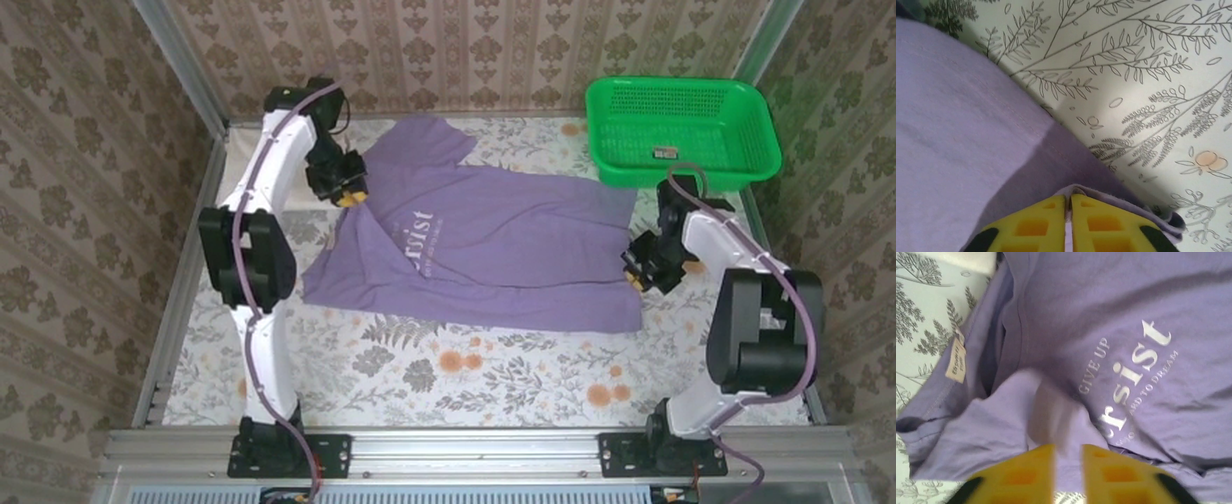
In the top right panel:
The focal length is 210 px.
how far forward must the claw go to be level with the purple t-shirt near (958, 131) about 5.2 cm
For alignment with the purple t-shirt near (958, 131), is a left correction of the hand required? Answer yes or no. yes
